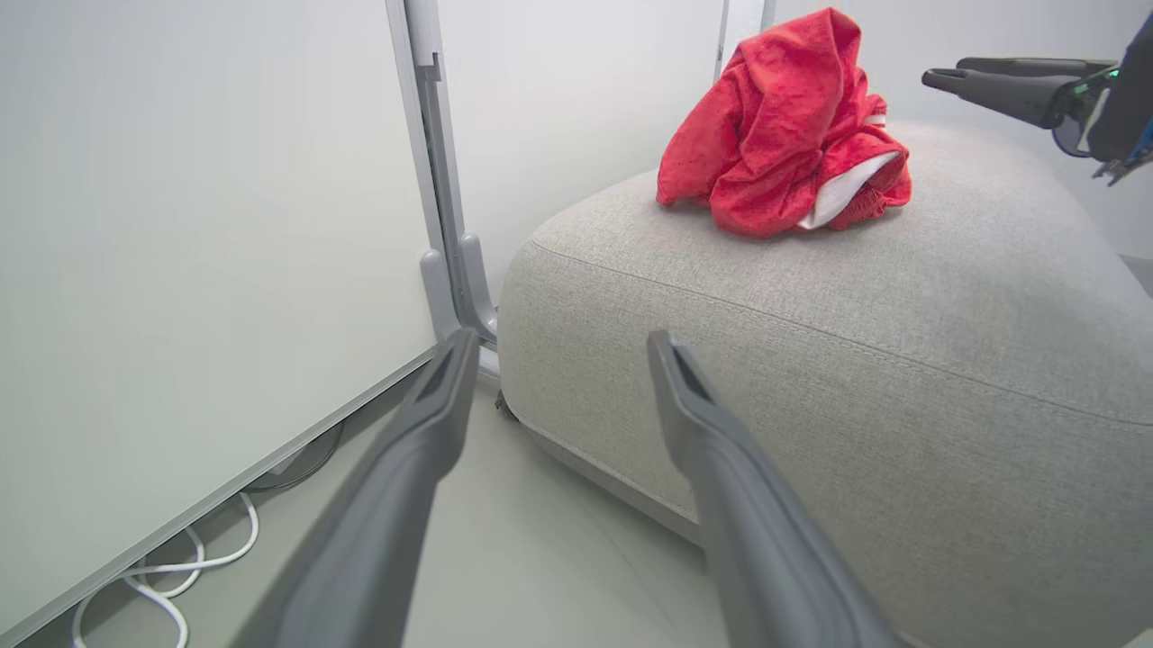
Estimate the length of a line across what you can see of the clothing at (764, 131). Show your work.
Real size ≈ 15.3 cm
Edges: (733, 51), (803, 230)
Size in the image = √((803 − 733)² + (230 − 51)²) = 192 px
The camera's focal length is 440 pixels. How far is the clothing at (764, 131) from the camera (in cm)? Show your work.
Distance = focal length × real size / size in the image = 440 × 15.3 / 192 = 35.1 cm
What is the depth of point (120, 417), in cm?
40.6
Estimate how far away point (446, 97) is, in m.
0.616
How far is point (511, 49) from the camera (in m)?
0.686
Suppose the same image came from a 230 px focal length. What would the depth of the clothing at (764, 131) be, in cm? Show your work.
Distance = focal length × real size / size in the image = 230 × 15.3 / 192 = 18.3 cm
